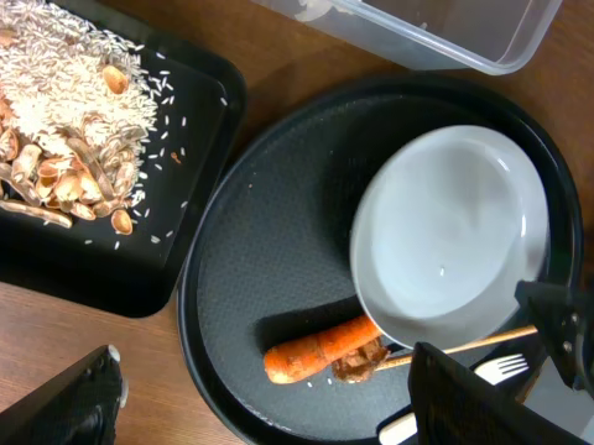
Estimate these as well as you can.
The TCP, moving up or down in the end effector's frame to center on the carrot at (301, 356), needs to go 17.5 centimetres down.
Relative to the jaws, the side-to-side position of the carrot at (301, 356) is 2.8 centimetres right.
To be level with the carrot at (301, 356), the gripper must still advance 18.0 centimetres.
